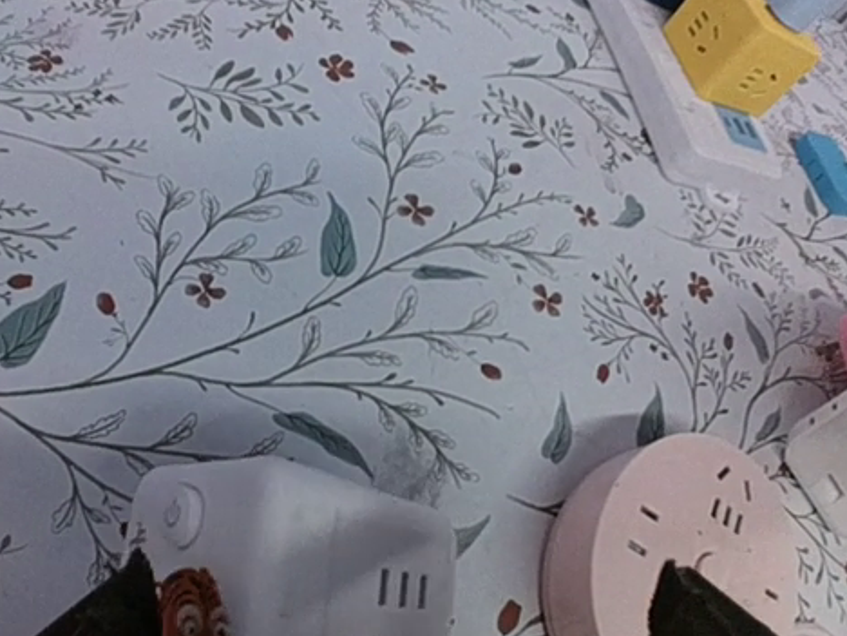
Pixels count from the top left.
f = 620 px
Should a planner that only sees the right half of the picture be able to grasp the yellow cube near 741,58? yes
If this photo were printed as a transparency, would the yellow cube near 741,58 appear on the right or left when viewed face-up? right
